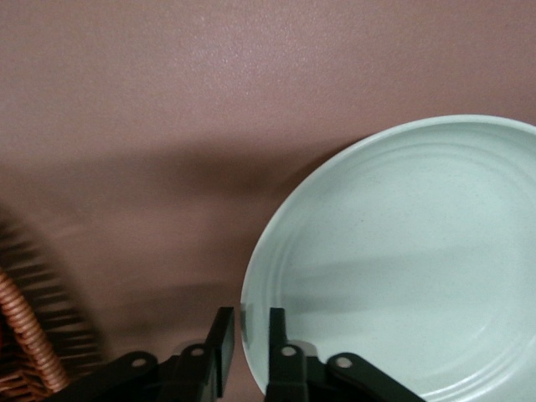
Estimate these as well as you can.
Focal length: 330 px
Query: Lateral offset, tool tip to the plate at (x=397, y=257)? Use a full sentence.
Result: In the left-right direction, the plate at (x=397, y=257) is displaced from the claw by 8 cm to the right.
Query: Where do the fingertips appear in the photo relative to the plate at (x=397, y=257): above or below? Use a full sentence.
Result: In the photo, the fingertips are below the plate at (x=397, y=257).
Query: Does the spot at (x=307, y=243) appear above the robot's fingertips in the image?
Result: Yes.
